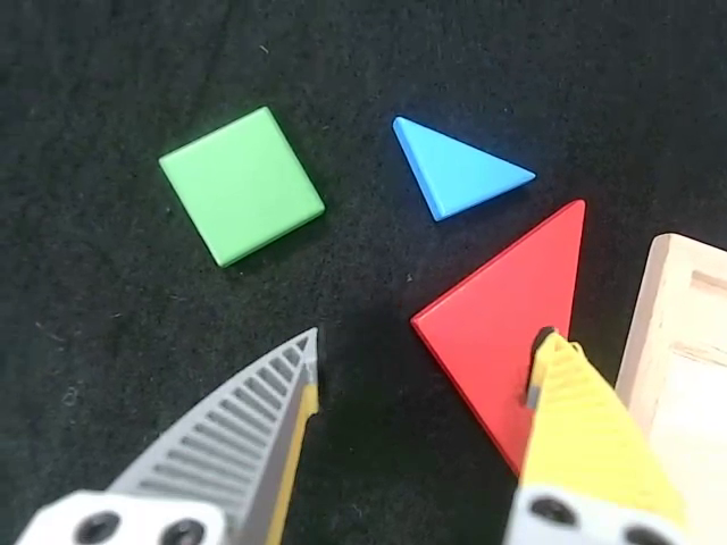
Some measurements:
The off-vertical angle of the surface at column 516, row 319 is 89 degrees.
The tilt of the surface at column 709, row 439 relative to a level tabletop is 1 degree.
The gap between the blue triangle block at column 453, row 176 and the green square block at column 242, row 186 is 3 cm.
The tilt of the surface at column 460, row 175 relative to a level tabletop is 1 degree.
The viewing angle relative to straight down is 10 degrees.
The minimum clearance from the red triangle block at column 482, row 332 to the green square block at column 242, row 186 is 4 cm.
